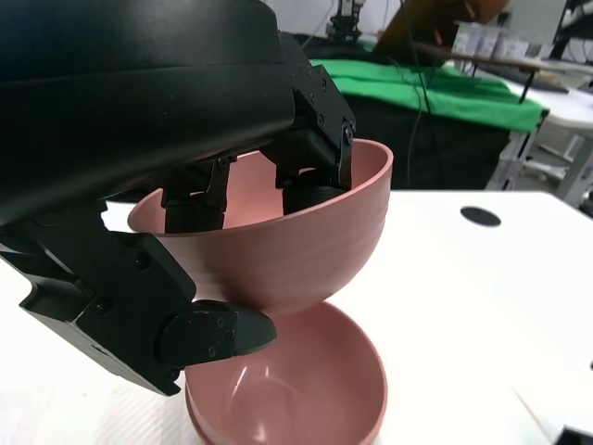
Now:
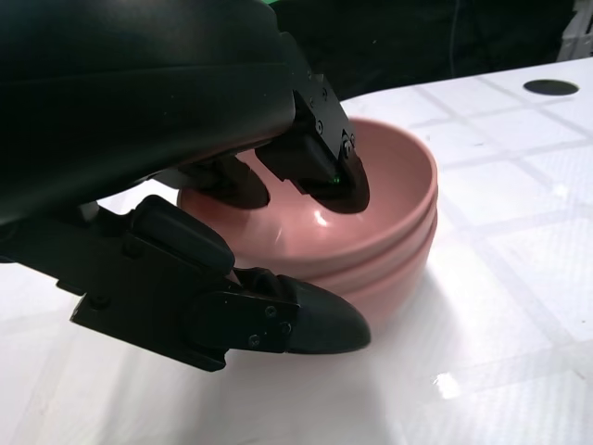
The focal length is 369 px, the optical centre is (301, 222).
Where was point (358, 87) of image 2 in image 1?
hidden
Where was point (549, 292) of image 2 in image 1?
[450, 419]
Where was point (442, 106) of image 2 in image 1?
[393, 217]
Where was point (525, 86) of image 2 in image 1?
[462, 211]
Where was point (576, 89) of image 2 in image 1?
[499, 222]
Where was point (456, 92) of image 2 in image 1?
[406, 204]
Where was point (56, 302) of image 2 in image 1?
[22, 377]
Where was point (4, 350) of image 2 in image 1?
out of view
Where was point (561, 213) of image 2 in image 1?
[470, 344]
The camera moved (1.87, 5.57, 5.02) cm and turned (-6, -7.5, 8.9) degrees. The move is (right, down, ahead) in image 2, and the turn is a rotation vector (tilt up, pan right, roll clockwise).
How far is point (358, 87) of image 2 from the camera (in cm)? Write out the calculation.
In image 1: hidden, so can't triangulate
Depth ≈ 76.6 cm
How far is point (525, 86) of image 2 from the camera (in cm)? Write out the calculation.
In image 1: (462, 211)
Lens distortion: small
Without the rotation = (462, 211) rotated by (6, 7.5, -8.9) degrees = (519, 139)
Shift in y = 139 - 86 = 53 px
Pixels from centre = 139 - 222 = -83 px
Depth = (focal length × move down - pixels from centre × move ahead) / shift = (369 × 5.57 - (-83) × 5.02) / 53 = (2055.33 - (-416.66)) / 53 = 2471.99 / 53 = 46.6 cm
